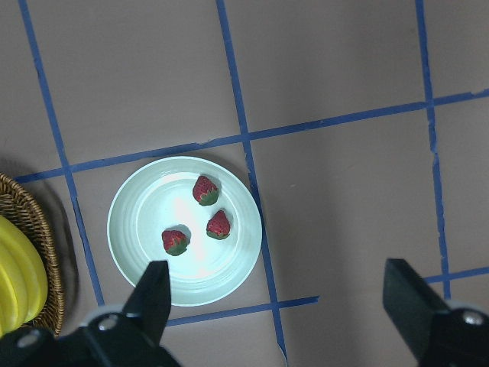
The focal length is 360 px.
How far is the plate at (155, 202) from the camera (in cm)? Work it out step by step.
Actual size ~ 19.7 cm
Edges: (114, 196), (255, 262)
Size in pixels = sqrt((255 - 114)**2 + (262 - 196)**2) = 156 px
Distance from the camera = focal length * actual size / size in pixels = 360 * 19.7 / 156 = 45.5 cm
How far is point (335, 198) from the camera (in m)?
0.47
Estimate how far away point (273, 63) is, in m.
0.45
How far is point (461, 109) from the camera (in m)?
0.45
